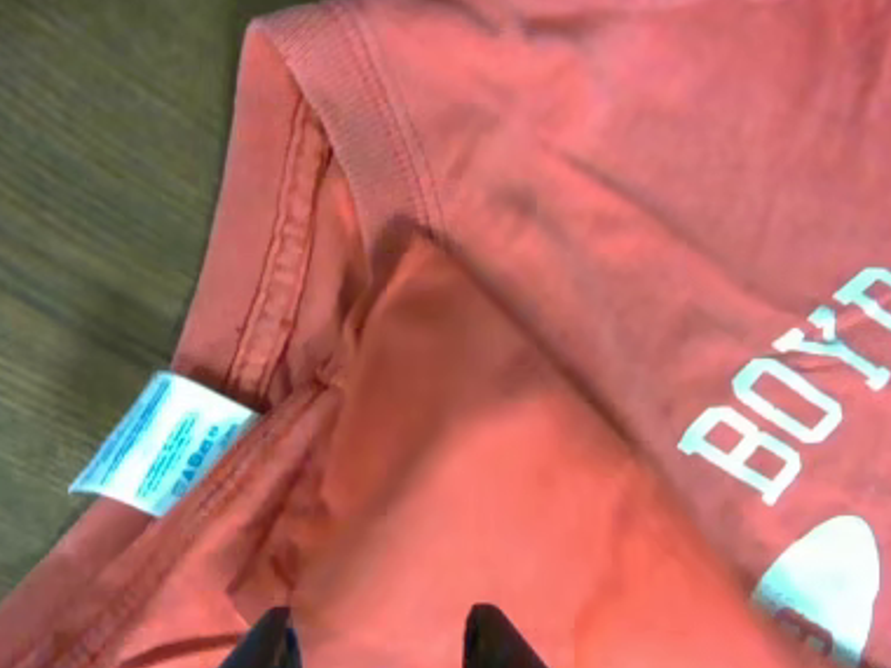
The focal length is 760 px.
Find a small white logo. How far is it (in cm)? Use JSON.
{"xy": [821, 582], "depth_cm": 24.7}
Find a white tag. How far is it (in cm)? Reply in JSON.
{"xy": [181, 425], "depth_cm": 18.8}
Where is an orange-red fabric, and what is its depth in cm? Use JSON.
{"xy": [587, 162], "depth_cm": 21.3}
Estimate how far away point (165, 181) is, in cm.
18.5
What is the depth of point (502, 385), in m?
0.195
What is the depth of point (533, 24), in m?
0.206
